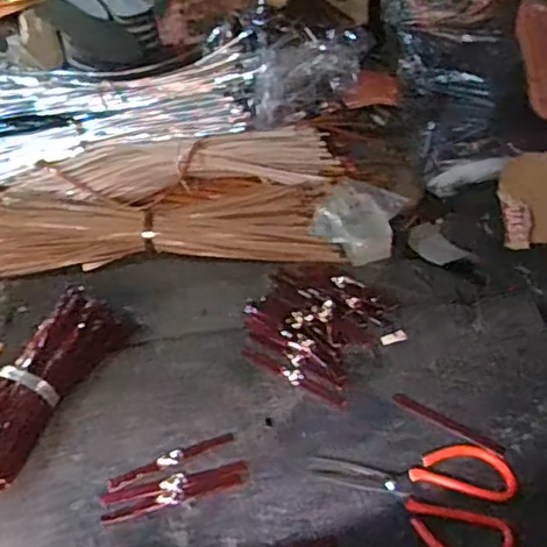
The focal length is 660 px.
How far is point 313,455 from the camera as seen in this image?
75.9 cm

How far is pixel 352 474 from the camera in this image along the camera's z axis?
0.74 metres

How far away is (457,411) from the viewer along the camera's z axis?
77.9cm

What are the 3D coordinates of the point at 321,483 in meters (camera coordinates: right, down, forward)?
(0.055, 0.231, 0.738)

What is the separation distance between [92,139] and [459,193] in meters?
0.61

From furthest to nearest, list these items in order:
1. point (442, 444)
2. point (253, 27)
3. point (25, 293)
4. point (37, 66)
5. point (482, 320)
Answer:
point (37, 66)
point (253, 27)
point (25, 293)
point (482, 320)
point (442, 444)

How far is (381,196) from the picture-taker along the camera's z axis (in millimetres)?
975

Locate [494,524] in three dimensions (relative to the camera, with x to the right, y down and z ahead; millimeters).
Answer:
(234, 264, 699)

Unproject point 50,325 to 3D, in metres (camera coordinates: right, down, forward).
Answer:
(-0.271, 0.062, 0.829)

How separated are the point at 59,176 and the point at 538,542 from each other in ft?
2.71

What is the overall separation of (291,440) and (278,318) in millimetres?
164

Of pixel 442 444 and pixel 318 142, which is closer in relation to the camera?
pixel 442 444

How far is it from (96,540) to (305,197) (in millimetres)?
552

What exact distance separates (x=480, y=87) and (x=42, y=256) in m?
0.73

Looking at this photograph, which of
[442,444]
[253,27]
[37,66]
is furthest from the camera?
[37,66]

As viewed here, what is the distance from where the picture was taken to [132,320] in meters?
0.85

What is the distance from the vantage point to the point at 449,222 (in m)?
1.06

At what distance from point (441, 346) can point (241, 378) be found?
0.833 ft

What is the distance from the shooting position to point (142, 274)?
916 mm

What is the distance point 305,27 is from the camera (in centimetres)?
110.6

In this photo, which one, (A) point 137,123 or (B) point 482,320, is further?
(A) point 137,123

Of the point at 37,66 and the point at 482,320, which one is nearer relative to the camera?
the point at 482,320

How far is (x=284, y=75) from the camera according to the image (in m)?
1.12
